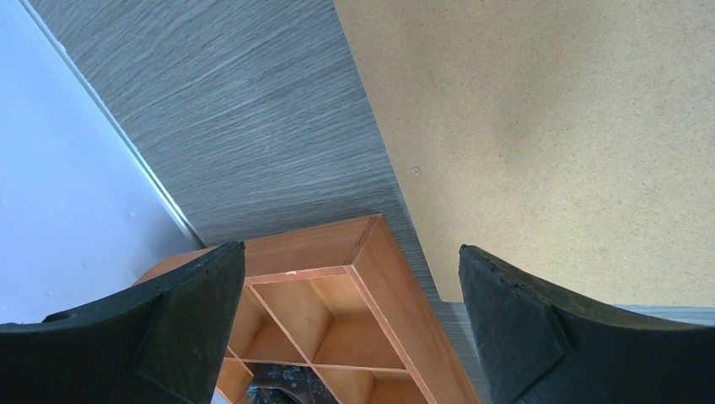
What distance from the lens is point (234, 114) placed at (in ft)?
0.750

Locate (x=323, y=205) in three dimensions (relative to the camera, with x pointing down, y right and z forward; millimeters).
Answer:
(1, -23, 244)

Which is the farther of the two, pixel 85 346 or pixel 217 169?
pixel 217 169

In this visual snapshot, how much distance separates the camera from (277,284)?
260 millimetres

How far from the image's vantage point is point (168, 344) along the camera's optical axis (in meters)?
0.088

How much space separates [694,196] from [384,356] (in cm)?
18.8

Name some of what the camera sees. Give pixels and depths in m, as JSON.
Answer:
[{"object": "tray", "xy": [372, 286], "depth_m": 0.203}]

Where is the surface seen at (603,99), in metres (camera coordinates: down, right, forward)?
(-0.043, 0.100, 0.147)

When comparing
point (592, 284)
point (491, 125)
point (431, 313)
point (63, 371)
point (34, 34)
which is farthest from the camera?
point (34, 34)

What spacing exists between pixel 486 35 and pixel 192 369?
0.161 meters

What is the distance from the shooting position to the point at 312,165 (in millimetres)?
228

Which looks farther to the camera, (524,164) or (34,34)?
(34,34)

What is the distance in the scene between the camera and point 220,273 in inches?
4.79

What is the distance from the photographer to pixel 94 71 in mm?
253

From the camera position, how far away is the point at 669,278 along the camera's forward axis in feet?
0.595

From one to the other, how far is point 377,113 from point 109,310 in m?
0.148

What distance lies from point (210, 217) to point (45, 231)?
0.130 metres

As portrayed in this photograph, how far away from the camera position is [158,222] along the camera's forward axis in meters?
0.364
